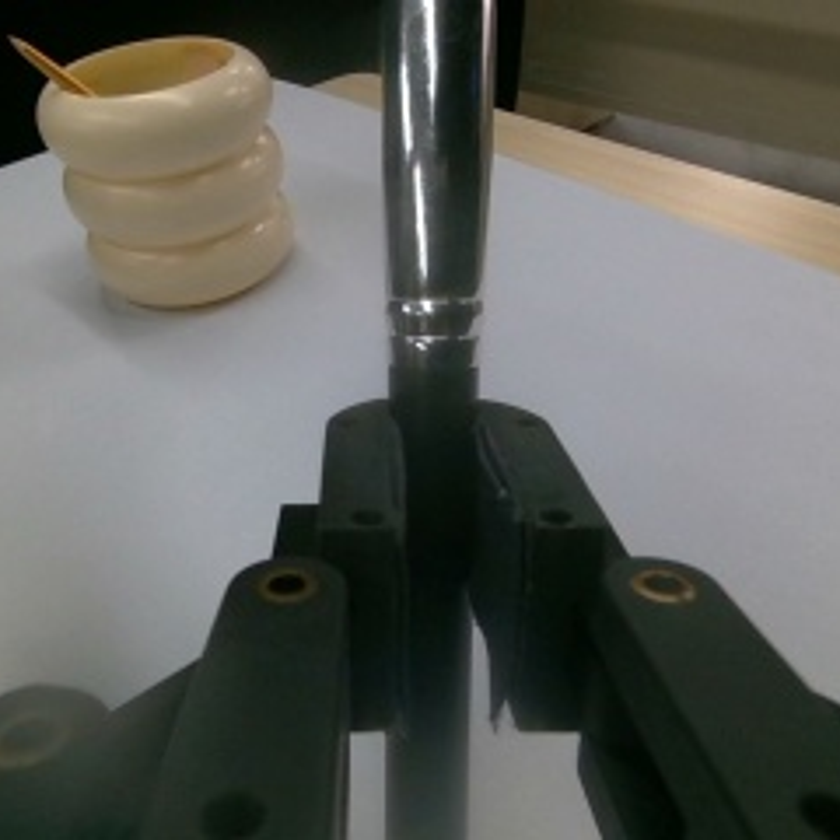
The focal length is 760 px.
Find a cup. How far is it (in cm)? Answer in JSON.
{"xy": [162, 145], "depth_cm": 30.5}
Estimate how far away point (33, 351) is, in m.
0.348
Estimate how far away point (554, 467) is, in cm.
8.6
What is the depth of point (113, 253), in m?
0.351
